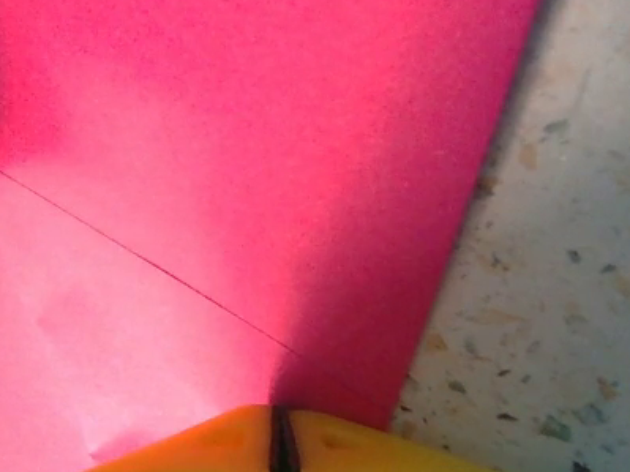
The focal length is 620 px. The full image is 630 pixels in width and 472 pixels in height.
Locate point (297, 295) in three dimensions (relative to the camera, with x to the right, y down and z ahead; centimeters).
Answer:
(-0.2, 0.8, 8.3)

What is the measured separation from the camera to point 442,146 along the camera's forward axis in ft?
0.216

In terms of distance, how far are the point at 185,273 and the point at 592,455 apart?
5.7cm

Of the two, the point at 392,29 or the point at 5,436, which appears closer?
the point at 392,29

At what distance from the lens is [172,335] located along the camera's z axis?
0.324ft

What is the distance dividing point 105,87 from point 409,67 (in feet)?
0.151

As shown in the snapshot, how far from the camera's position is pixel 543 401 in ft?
0.236

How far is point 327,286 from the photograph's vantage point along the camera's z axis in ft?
0.262

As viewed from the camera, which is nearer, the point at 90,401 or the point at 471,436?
the point at 471,436

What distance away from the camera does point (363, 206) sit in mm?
73

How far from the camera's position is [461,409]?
0.254ft

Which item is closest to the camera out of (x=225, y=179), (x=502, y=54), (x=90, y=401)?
(x=502, y=54)

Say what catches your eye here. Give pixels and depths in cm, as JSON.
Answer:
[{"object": "pink paper", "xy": [243, 59], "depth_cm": 7.4}]

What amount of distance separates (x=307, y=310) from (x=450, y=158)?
0.096ft

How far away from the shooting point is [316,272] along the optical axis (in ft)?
0.262

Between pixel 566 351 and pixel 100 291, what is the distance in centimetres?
7.3

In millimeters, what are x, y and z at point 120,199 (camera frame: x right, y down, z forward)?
(-30, -6, 93)

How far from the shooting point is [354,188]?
2.87 inches
